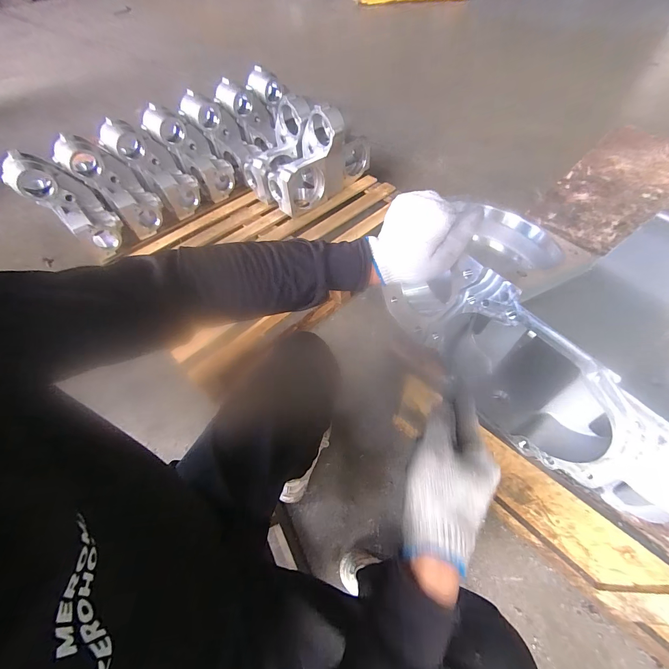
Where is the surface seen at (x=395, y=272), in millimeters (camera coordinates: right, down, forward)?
(70, -71, 368)

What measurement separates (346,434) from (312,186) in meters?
0.95

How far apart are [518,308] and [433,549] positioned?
224mm

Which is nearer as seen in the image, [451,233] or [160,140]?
[451,233]

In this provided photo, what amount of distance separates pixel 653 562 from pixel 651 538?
0.26 metres

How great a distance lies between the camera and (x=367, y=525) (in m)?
0.78

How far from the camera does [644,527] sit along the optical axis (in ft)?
1.16

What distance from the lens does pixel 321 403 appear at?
3.224 feet

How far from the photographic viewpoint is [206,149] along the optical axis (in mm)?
1286

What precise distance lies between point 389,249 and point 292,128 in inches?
45.33

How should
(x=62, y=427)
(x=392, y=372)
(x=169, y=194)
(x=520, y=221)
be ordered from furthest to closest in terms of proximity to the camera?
(x=169, y=194) > (x=392, y=372) > (x=520, y=221) > (x=62, y=427)

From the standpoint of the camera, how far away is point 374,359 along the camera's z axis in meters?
1.07

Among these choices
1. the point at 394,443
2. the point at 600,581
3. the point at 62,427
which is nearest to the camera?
the point at 62,427

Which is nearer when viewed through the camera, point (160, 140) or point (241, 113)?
point (160, 140)

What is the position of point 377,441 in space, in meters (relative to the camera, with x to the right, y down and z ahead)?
(0.124, 0.311, 0.934)

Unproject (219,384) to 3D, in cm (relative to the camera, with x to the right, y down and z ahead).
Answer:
(-34.0, 14.9, 95.4)

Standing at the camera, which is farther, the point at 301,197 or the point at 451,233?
the point at 301,197

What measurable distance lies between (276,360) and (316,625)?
698 mm

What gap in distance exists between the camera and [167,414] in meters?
0.89

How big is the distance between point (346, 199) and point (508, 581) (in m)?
1.32

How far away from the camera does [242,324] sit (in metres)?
0.97

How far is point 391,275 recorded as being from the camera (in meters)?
0.37

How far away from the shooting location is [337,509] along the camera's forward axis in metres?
0.83
